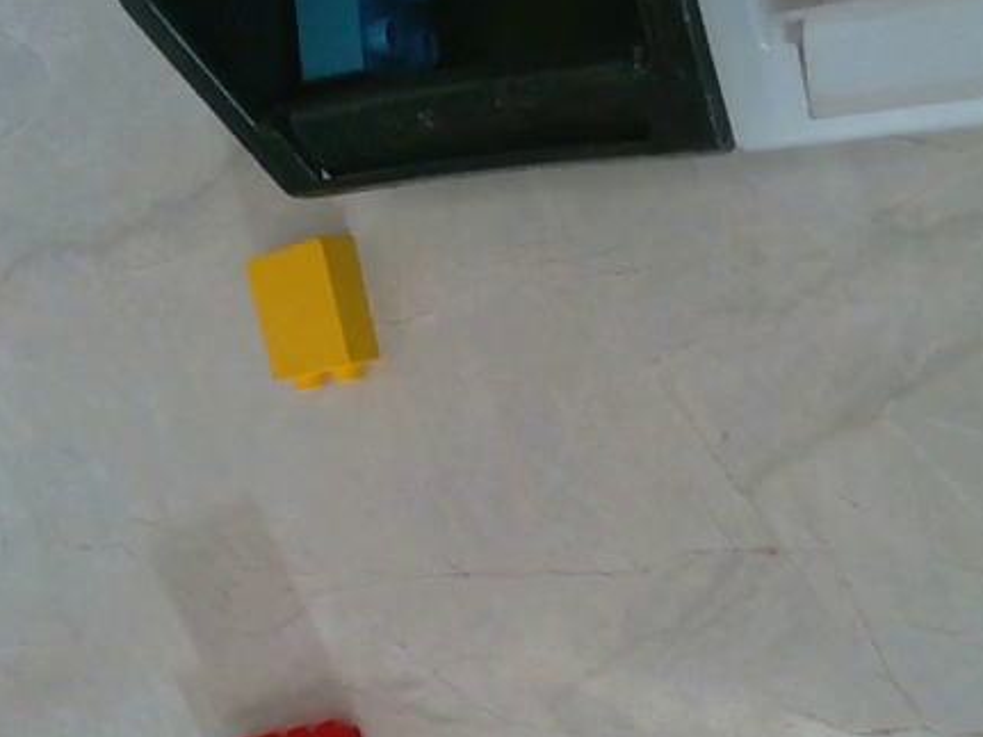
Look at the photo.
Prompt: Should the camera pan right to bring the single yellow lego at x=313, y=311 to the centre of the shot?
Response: No.

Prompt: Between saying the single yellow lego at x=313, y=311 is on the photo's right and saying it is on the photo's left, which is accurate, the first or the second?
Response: The second.

